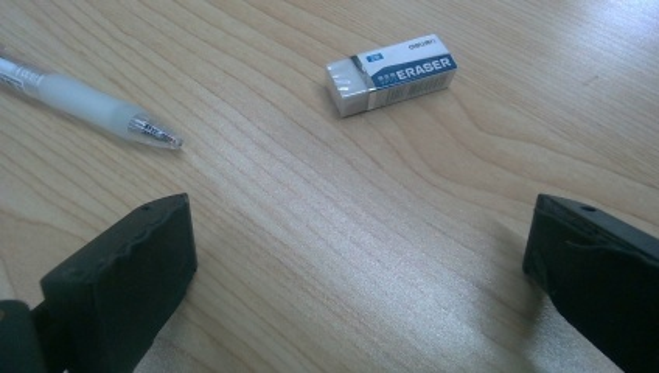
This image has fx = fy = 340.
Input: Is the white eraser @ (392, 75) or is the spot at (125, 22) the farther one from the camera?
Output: The spot at (125, 22).
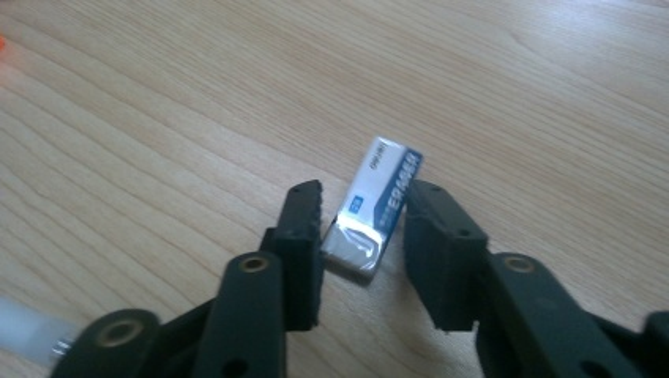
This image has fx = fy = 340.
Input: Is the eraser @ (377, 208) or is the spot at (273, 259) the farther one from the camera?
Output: The eraser @ (377, 208).
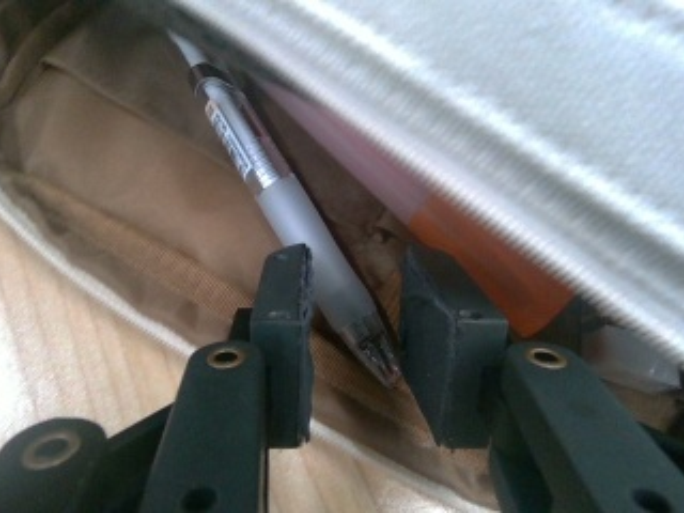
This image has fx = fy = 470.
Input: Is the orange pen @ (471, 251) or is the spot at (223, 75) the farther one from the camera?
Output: The spot at (223, 75).
